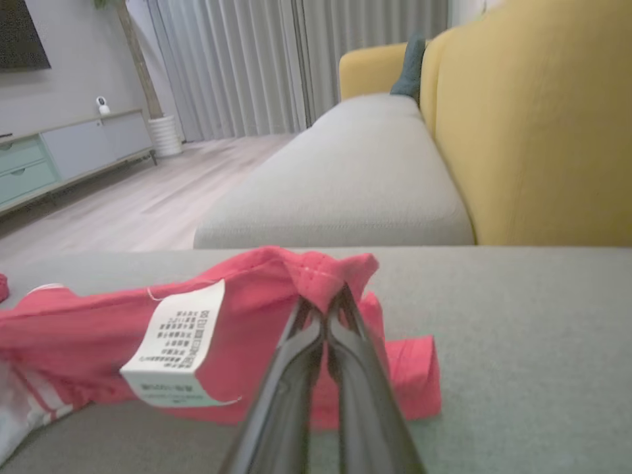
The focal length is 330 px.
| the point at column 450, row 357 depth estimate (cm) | 23 |
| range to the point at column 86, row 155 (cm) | 241 |
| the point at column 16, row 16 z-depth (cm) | 223 |
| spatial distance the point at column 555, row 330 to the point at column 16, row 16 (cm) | 339 |
